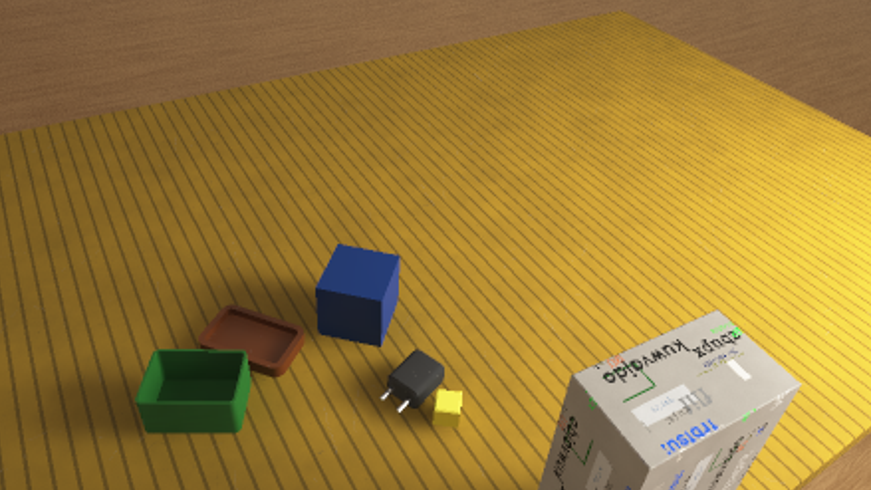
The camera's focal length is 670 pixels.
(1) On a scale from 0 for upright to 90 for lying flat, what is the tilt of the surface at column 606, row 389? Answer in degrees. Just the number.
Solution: 90
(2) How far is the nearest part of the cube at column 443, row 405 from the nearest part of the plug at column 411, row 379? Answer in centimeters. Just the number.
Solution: 0.7
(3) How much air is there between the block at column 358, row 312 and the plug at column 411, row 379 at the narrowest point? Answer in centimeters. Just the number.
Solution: 3.6
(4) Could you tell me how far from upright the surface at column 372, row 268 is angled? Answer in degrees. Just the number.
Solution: 90
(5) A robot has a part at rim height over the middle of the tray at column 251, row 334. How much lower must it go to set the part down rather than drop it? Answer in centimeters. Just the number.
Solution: 0.8
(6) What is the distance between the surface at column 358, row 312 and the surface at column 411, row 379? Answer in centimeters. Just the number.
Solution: 8.2
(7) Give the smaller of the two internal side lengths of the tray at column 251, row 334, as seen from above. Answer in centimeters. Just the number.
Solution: 4.3
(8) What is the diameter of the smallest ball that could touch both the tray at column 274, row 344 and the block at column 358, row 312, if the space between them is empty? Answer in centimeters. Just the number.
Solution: 1.4
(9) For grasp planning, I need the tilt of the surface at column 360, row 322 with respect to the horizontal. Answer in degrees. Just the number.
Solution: 90
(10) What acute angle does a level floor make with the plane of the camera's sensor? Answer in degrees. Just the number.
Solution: 49
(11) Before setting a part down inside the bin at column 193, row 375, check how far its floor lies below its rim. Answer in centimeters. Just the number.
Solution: 3.9
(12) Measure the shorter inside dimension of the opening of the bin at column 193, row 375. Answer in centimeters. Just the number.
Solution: 5.1
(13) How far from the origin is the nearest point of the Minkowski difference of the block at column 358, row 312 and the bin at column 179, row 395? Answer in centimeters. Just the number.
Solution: 7.8
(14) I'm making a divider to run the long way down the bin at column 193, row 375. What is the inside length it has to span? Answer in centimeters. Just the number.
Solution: 7.5
